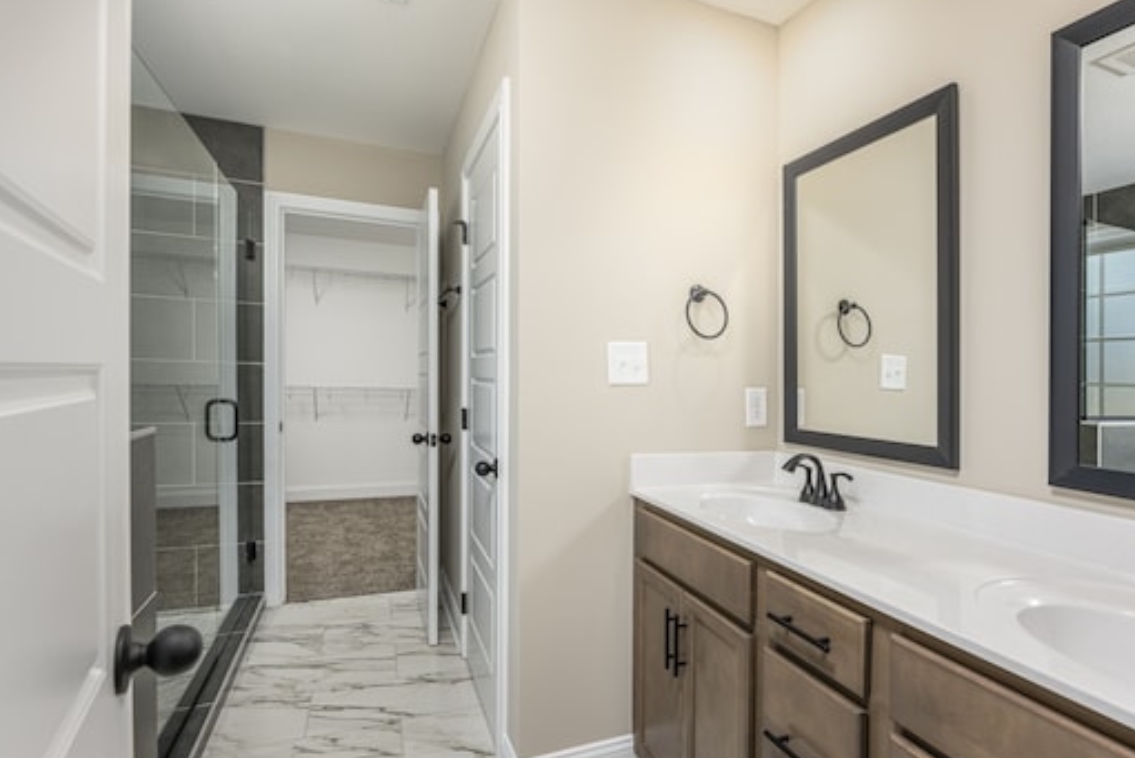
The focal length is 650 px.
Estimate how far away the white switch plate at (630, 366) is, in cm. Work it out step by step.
Edges: (628, 340), (627, 386)
True size ≈ 14.1 cm
Size in the image = √((628 − 627)² + (386 − 340)²) = 46 px
Depth = focal length × true size / size in the image = 650 × 14.1 / 46 = 199.2 cm
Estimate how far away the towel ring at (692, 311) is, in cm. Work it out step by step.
Edges: (704, 285), (704, 340)
True size ≈ 17.9 cm
Size in the image = 340 − 285 = 55 px
Depth = focal length × true size / size in the image = 650 × 17.9 / 55 = 211.5 cm
